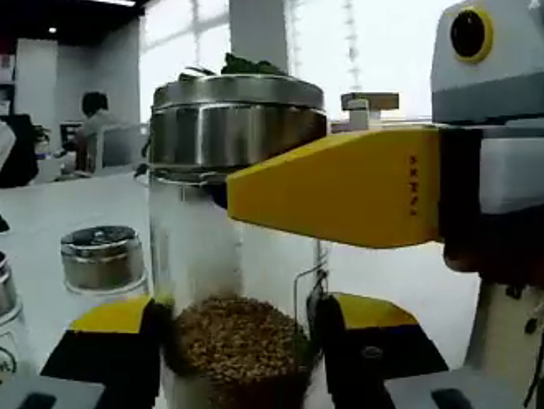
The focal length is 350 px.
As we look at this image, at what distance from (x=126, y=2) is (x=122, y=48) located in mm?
874

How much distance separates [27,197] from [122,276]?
816 mm

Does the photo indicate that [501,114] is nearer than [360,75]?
Yes

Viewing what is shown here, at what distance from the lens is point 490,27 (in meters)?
0.114

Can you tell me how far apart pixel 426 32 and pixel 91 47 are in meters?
4.949

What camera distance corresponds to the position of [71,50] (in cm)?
433.2

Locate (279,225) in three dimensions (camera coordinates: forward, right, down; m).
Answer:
(0.068, 0.001, 0.004)

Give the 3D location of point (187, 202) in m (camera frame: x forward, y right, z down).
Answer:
(0.085, -0.021, 0.000)

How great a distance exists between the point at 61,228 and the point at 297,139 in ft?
1.717

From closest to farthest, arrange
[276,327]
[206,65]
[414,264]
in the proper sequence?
[276,327]
[414,264]
[206,65]

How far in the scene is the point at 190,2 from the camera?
3221 millimetres

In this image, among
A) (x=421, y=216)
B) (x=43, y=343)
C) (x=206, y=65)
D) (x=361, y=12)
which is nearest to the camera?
(x=421, y=216)

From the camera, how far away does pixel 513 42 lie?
10.7 centimetres

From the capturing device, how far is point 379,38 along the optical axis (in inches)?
84.89

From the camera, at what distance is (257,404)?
88mm

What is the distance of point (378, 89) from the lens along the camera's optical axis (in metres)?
2.261

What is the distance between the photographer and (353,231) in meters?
0.068

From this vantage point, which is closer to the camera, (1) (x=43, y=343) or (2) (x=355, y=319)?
(2) (x=355, y=319)

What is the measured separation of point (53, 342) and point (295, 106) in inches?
9.05

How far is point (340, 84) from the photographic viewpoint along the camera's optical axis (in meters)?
2.431

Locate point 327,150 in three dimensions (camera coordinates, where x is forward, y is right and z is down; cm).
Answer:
(6.4, 1.0, -1.0)

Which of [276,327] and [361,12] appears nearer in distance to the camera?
[276,327]

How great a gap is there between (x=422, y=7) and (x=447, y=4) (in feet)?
0.600
